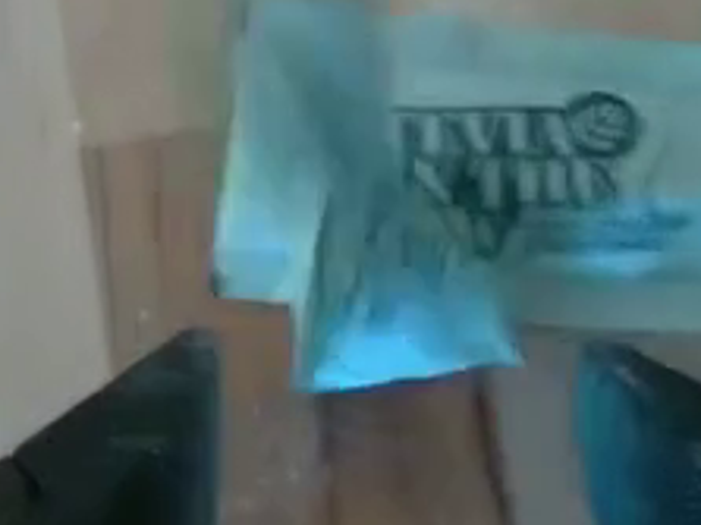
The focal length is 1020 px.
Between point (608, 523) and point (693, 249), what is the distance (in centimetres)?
3.2

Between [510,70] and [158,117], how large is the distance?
0.042m

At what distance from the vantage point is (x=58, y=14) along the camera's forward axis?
12.3 cm

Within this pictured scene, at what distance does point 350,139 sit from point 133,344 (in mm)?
35

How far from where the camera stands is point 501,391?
115 millimetres

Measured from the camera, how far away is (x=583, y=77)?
0.116 meters

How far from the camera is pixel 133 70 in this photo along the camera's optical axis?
4.79 inches

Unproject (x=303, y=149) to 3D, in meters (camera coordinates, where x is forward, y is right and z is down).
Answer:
(0.115, -0.005, -0.013)

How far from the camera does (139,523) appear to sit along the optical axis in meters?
0.072

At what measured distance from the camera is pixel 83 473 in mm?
74

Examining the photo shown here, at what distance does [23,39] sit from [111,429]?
6.2 cm

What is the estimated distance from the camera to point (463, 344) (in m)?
0.113

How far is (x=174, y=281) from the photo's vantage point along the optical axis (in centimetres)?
11.9

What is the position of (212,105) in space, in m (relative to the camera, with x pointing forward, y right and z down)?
(0.120, -0.017, -0.019)

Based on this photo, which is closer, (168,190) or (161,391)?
(161,391)

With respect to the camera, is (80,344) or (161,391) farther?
(80,344)

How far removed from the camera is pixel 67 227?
0.121m

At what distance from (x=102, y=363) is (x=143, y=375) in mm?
27

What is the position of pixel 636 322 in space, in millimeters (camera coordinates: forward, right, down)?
(114, 32, 6)
